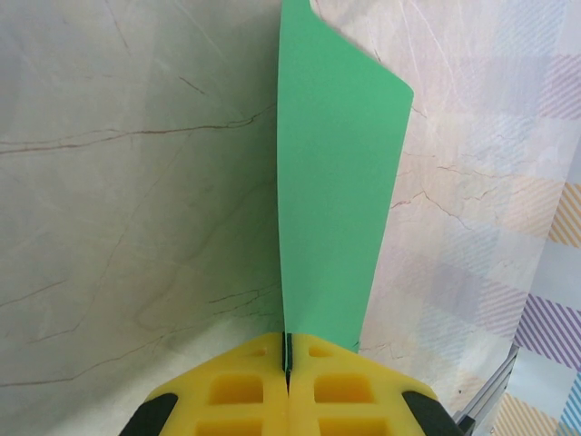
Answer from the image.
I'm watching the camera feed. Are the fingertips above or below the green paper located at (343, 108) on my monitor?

below

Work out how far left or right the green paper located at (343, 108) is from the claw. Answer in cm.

1.8 to the right

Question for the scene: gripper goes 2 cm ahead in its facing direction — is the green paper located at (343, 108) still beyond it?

yes

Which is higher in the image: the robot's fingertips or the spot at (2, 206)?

the spot at (2, 206)

